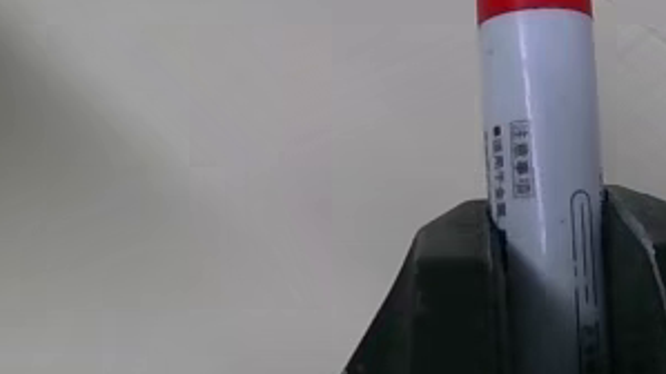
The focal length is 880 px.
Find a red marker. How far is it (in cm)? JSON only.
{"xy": [531, 41], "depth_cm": 9.4}
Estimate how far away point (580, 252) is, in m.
0.089
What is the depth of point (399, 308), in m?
0.076
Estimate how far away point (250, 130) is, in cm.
18.2
